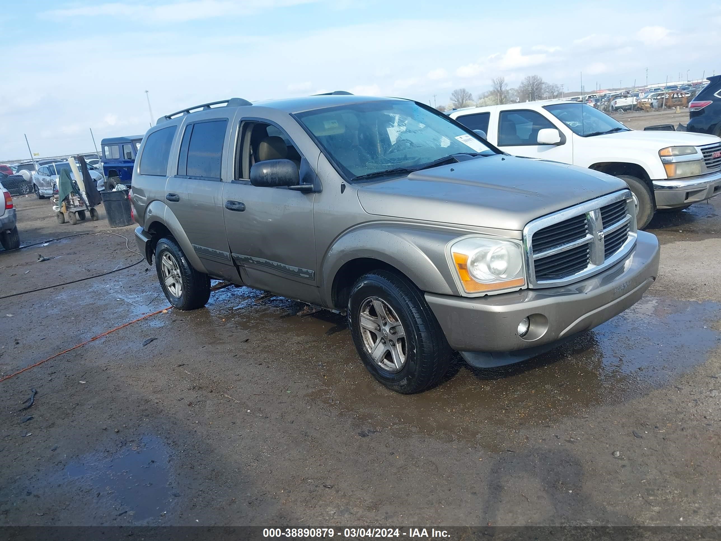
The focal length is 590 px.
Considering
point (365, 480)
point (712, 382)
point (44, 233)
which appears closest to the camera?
point (365, 480)

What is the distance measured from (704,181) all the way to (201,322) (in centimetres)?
603

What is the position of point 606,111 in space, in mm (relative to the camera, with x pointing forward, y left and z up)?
(33062, -13867, 8942)

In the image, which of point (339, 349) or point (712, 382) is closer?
point (712, 382)

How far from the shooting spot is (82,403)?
14.1 feet

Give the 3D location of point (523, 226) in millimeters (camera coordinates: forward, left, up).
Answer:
(3105, -865, 234)

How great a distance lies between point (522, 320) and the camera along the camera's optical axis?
309cm

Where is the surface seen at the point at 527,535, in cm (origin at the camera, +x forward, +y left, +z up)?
(246, -70, -111)

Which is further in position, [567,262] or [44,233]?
[44,233]

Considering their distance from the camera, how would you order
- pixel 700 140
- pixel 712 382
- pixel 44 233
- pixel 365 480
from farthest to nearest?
pixel 44 233 > pixel 700 140 > pixel 712 382 > pixel 365 480

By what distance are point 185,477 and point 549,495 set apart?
1.87m

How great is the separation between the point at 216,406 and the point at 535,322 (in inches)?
86.2

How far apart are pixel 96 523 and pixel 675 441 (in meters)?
2.93

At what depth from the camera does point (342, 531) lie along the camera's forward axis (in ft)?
8.59

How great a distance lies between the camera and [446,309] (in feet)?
10.6

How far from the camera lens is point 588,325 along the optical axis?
333 cm

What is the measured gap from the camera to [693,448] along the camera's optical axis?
2.93 metres

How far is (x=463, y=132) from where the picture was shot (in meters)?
4.86

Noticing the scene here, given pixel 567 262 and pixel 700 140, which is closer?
pixel 567 262

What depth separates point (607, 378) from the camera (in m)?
3.75

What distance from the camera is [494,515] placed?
8.54 feet

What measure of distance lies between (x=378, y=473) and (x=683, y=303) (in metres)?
3.29

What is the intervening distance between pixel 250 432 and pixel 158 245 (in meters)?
3.17
